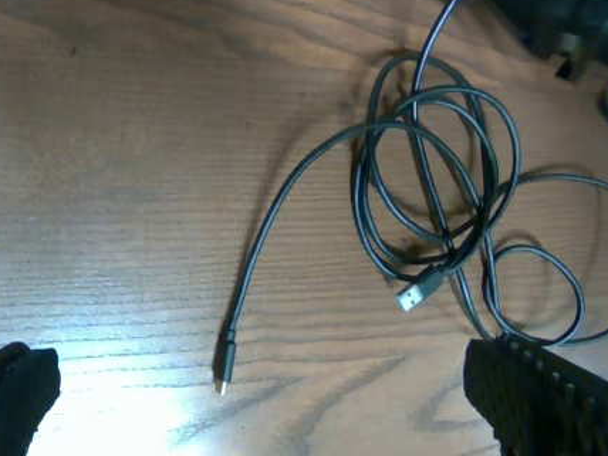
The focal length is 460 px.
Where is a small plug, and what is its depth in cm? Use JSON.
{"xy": [429, 280], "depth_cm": 29.2}
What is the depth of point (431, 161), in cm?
30.2
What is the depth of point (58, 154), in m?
0.215
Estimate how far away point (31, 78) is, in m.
0.209
